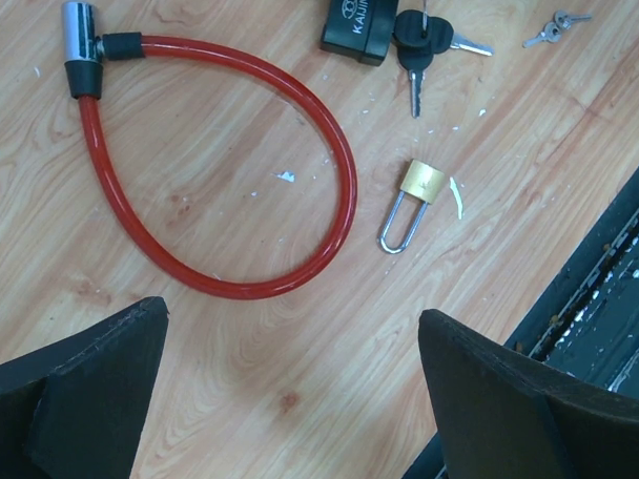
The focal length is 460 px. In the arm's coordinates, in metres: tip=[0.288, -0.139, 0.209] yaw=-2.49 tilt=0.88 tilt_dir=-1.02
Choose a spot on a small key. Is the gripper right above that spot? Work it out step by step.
Small key: pixel (549, 36)
Where the gripper would land: (265, 280)
Offset right in the picture: about 0.228 m
Offset up in the picture: about 0.200 m
Picture right, in the arm's axes = (cos(yaw), sin(yaw)) = (cos(-2.49), sin(-2.49)) = (-0.795, -0.606)
Picture up, in the arm's axes = (-sin(yaw), cos(yaw)) = (0.606, -0.795)
Move = offset right * picture right + offset up * picture up = 0.228 * (-0.795, -0.606) + 0.200 * (0.606, -0.795) = (-0.060, -0.297) m
New position = tip + move = (0.288, -0.139) + (-0.060, -0.297) = (0.228, -0.436) m
Distance to move = sqrt((-0.060)^2 + (-0.297)^2) = 0.303 m
Lined up (within 0.02 m)? 0.303 >= 0.02, so no
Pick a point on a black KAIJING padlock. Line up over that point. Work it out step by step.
Black KAIJING padlock: pixel (357, 32)
Where the gripper would land: (265, 280)
Offset right in the picture: about 0.062 m
Offset up in the picture: about 0.178 m
Picture right, in the arm's axes = (cos(yaw), sin(yaw)) = (cos(-2.49), sin(-2.49)) = (-0.795, -0.606)
Picture up, in the arm's axes = (-sin(yaw), cos(yaw)) = (0.606, -0.795)
Move = offset right * picture right + offset up * picture up = 0.062 * (-0.795, -0.606) + 0.178 * (0.606, -0.795) = (0.059, -0.179) m
New position = tip + move = (0.288, -0.139) + (0.059, -0.179) = (0.347, -0.318) m
Distance to move = sqrt(0.059^2 + (-0.179)^2) = 0.188 m
Lined up before the move (within 0.02 m)? 0.188 >= 0.02, so no
